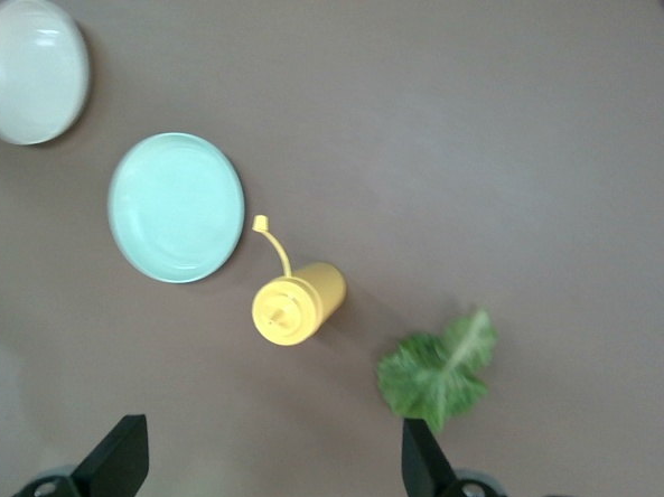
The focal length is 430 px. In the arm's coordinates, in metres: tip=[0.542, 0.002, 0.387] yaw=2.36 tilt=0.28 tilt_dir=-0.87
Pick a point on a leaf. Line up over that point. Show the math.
Leaf: pixel (429, 381)
Spot straight below the gripper: (383, 290)
Gap right in the image: about 0.057 m
Gap up in the image: about -0.101 m
Image right, in the arm's axes = (cos(yaw), sin(yaw)) = (cos(2.36), sin(2.36)) = (-0.710, 0.704)
Image up, in the arm's axes = (-sin(yaw), cos(yaw)) = (-0.704, -0.710)
Move = gap right * image right + gap up * image up = 0.057 * (-0.710, 0.704) + (-0.101) * (-0.704, -0.710) = (0.031, 0.112) m
Goal = tip + move = (0.542, 0.002) + (0.031, 0.112) = (0.573, 0.114) m
Distance to move = sqrt(0.031^2 + 0.112^2) = 0.116 m
Already lined up (within 0.02 m)? 0.116 >= 0.02, so no
